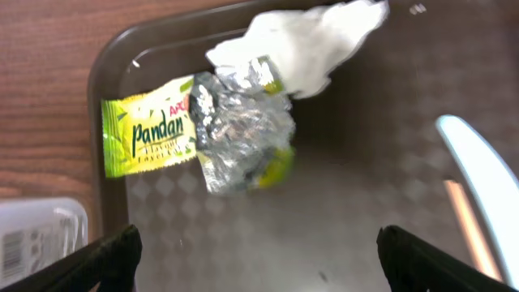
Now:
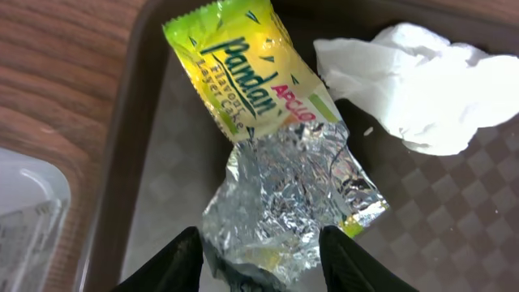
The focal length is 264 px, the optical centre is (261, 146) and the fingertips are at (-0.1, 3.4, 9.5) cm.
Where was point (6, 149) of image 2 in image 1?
[43, 198]
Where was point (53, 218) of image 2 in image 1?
[76, 229]
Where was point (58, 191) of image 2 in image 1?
[75, 212]
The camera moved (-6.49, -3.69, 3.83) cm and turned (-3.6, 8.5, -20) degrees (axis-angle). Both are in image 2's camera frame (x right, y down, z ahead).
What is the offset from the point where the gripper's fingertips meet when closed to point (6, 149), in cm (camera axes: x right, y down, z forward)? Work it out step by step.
Match in image 1: (43, 198)
Lens distortion: small
Corrected for the turn = (43, 198) rotated by (3.6, -8.5, 20) degrees = (-34, 91)
Parallax in y = 91 - 149 = -58 px
Pixels from centre = 91 - 146 = -55 px
Depth = (focal length · move down - pixels from centre · move ahead) / parallax = (264 · (-3.69) - (-55) · 3.83) / (-58) = (-974.16 - (-210.65)) / (-58) = -763.51 / (-58) = 13.2 cm
Right of the camera ≈ -12.9 cm
Down from the camera ≈ 0.2 cm
From the fingertips = (right, down, depth) - fingertips = (-12.9, 0.2, 13.2) - (-0.1, 3.4, 9.5) = (-12.8, -3.2, 3.7) cm
Between the fingers? no
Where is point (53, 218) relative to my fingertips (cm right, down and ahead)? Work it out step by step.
Match in image 1: (76, 229)
Lens distortion: small
Corrected for the turn = (76, 229) rotated by (3.6, -8.5, 20) degrees = (-4, 138)
Parallax in y = 138 - 218 = -80 px
Pixels from centre = 138 - 146 = -8 px
Depth = (focal length · move down - pixels from centre · move ahead) / parallax = (264 · (-3.69) - (-8) · 3.83) / (-80) = (-974.16 - (-30.64)) / (-80) = -943.52 / (-80) = 11.8 cm
Right of the camera ≈ -9.5 cm
Down from the camera ≈ 3.3 cm
From the fingertips = (right, down, depth) - fingertips = (-9.5, 3.3, 11.8) - (-0.1, 3.4, 9.5) = (-9.4, -0.1, 2.3) cm
Between the fingers? no
